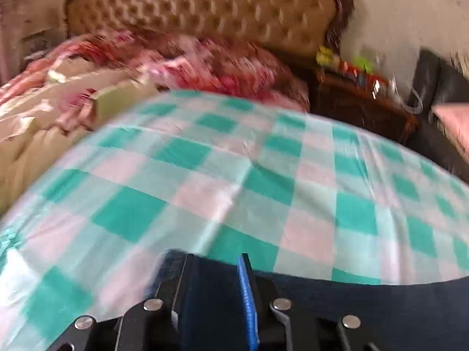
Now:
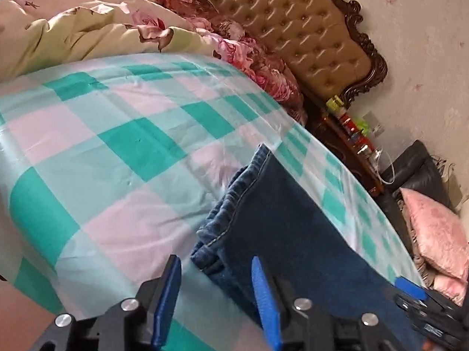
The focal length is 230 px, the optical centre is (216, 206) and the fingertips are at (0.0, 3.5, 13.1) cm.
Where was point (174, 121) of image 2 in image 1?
[81, 252]
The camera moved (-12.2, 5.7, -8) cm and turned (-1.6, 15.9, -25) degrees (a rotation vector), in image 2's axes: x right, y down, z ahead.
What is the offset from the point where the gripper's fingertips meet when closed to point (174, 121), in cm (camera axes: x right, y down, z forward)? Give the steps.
Same point in image 1: (81, 252)
Lens distortion: too large to triangulate
Depth by eye ≈ 21.5 cm
Right of the camera ≈ -4.2 cm
Down from the camera ≈ -8.4 cm
From the fingertips = (right, down, depth) − fingertips = (-4.2, -8.4, 21.5) − (0.0, 3.5, 13.1) = (-4.2, -11.9, 8.4) cm
Between the fingers? no
